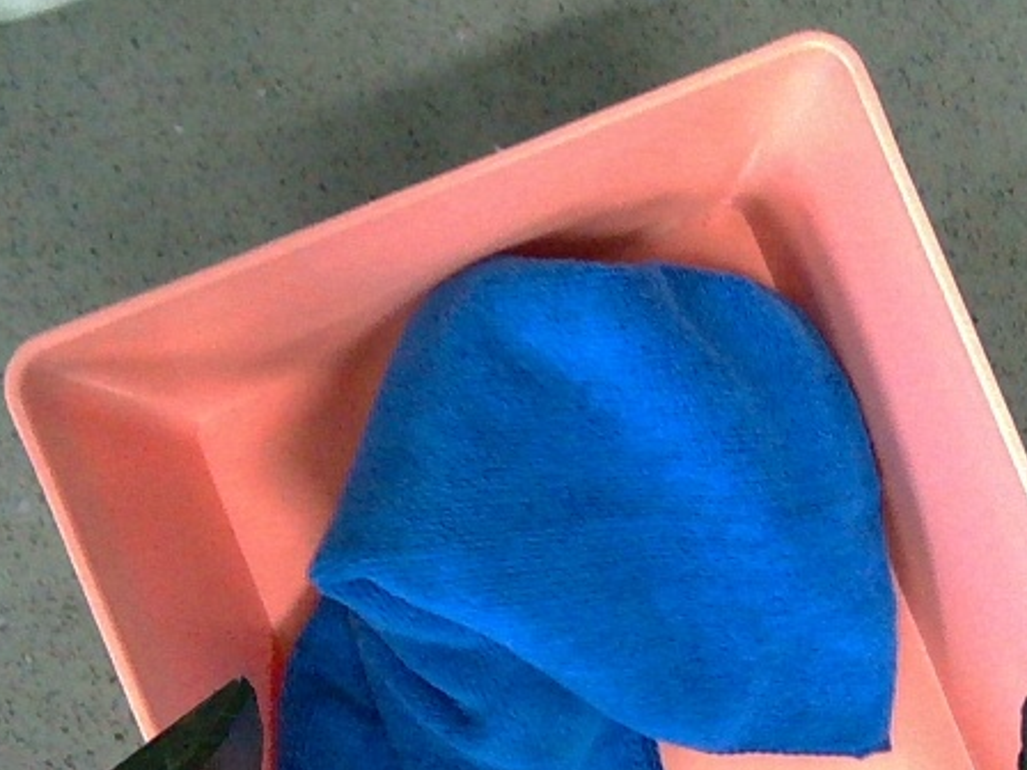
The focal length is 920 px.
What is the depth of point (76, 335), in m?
0.26
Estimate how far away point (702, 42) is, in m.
0.34
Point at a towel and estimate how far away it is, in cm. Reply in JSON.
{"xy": [608, 599], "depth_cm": 27.7}
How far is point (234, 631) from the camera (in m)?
0.32
